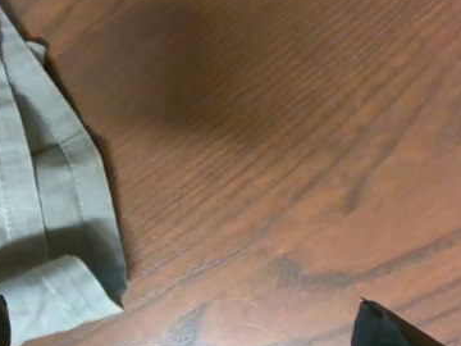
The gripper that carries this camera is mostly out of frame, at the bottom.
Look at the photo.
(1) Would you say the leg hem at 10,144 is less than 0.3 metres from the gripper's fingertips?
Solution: Yes
